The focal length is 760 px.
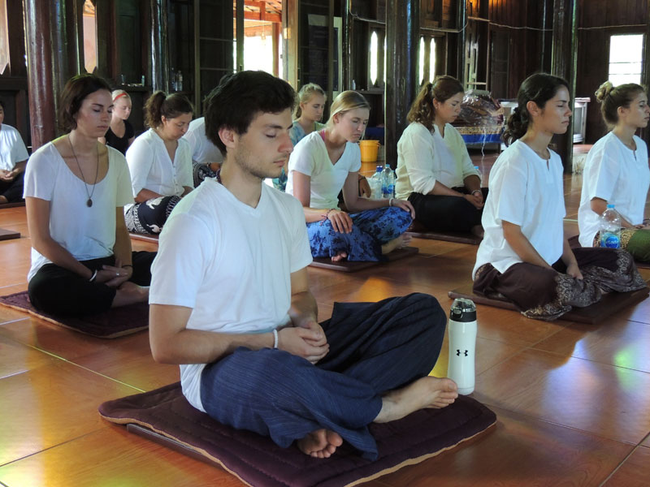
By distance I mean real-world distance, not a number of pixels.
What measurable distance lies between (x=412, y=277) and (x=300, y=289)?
1958mm

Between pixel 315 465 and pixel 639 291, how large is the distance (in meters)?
2.34

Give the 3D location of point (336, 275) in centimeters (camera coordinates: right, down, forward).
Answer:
(6, 17, 407)

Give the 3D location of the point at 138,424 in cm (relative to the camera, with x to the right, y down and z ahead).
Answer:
(-52, 51, 212)

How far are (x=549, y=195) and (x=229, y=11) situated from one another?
771cm

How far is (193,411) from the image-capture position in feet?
6.83

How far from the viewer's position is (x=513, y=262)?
10.7ft

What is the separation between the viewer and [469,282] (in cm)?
386

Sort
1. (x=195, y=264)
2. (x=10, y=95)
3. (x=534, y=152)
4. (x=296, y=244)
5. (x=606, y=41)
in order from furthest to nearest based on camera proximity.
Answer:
(x=606, y=41)
(x=10, y=95)
(x=534, y=152)
(x=296, y=244)
(x=195, y=264)

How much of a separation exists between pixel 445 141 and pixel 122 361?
311cm

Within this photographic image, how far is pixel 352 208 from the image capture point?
443 cm

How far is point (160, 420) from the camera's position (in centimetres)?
206

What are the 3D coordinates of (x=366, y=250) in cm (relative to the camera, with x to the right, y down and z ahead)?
(24, 4, 432)

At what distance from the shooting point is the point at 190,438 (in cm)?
194

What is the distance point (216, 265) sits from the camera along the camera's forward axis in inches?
72.1

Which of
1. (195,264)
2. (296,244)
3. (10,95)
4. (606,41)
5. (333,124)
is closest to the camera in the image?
(195,264)

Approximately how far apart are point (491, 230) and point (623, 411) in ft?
3.88

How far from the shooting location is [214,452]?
1868 mm

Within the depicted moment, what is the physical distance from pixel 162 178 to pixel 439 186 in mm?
1817

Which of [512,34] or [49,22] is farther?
[512,34]

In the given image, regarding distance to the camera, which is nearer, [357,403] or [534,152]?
[357,403]

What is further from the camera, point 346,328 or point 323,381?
point 346,328

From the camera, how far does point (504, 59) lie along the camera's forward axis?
591 inches
